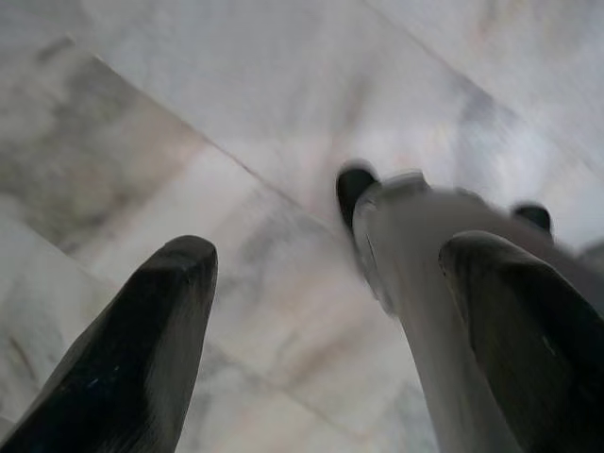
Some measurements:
Q1. Less than 1000mm between the lens and the marble floor at column 236, row 142?
A1. Yes

Q2. Give the 3D distance separating the marble floor at column 236, row 142 and point column 250, row 97. Measure in millimeters.
A2. 74mm

Q3. What distance separates point column 338, row 86 from point column 255, row 194 (millimeters)?
A3. 219mm

